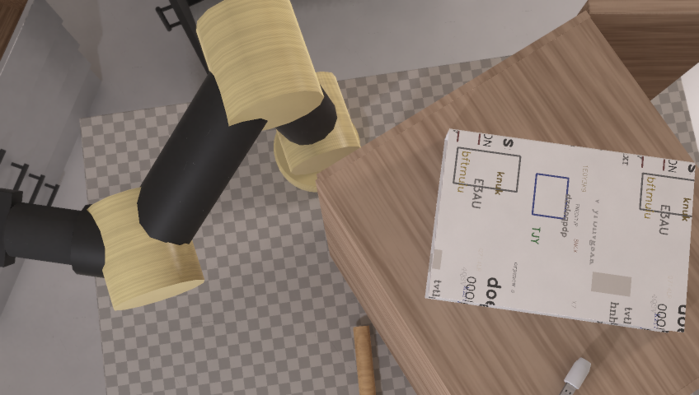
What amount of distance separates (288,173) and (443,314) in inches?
24.96

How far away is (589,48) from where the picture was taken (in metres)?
0.691

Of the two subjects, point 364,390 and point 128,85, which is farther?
point 128,85

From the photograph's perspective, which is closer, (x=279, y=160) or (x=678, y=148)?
(x=678, y=148)

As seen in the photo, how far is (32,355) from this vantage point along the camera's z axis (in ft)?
6.542

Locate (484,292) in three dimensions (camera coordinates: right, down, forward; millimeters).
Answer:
(105, 74, 622)

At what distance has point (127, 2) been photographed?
2.162 meters

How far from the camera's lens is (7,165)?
1668 millimetres

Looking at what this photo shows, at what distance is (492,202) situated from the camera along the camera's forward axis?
25.00 inches

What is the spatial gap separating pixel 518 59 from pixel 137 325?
2.600ft

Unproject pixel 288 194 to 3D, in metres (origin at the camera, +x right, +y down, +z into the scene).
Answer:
(-0.098, -0.005, 1.275)

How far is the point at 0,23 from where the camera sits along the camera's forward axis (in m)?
1.653

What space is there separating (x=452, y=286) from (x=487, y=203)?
7.2cm

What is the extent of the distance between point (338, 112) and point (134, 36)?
123.4 cm

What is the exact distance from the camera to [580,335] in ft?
2.124

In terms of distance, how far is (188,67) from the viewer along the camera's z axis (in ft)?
6.988

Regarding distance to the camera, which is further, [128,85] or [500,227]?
[128,85]
